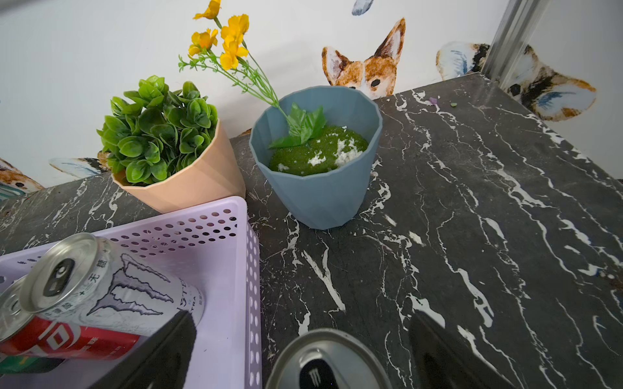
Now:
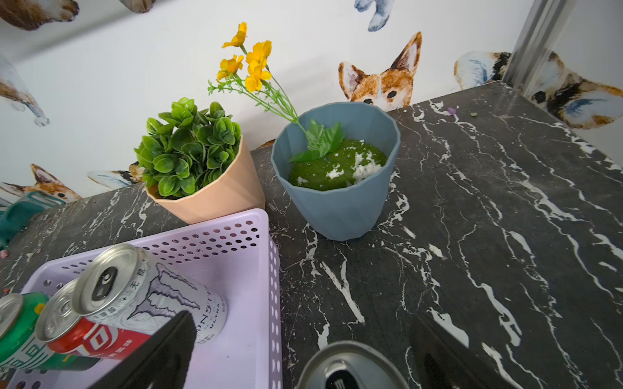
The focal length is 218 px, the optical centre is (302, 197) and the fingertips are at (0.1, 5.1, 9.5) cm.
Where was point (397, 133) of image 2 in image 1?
[379, 117]
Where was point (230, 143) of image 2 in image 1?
[205, 126]
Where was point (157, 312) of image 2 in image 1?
[122, 306]
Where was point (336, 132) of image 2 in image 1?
[318, 117]
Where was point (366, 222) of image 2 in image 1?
[348, 209]
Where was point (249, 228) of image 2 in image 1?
[227, 217]
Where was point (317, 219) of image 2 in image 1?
[298, 207]
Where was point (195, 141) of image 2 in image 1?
[167, 123]
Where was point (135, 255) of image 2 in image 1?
[95, 245]
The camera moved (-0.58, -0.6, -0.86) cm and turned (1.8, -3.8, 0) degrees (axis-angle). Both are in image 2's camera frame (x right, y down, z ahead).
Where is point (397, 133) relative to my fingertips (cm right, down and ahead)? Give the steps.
Same point in image 1: (379, 117)
Lens distortion: small, but non-square pixels can throw off triangulation
Estimated depth ≈ 21.5 cm
Right of the camera ≈ 9.4 cm
Down from the camera ≈ -5.9 cm
Offset = (right, down, depth) - fingertips = (9.4, -5.9, 21.5) - (0.1, 5.1, 9.5) = (9.3, -11.0, 12.0) cm
Between the fingers? no
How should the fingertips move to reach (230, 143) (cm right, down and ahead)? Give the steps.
Same point in image 1: (205, 126)
Lens distortion: small
Without the rotation = (205, 126) rotated by (-1.8, 3.8, 0) degrees = (223, 135)
Disparity in y = 135 - 143 = -8 px, too small to triangulate
Estimated depth ≈ 27.1 cm
Right of the camera ≈ -8.9 cm
Down from the camera ≈ -6.2 cm
Offset = (right, down, depth) - fingertips = (-8.9, -6.2, 27.1) - (0.1, 5.1, 9.5) = (-9.0, -11.3, 17.6) cm
Between the fingers? no
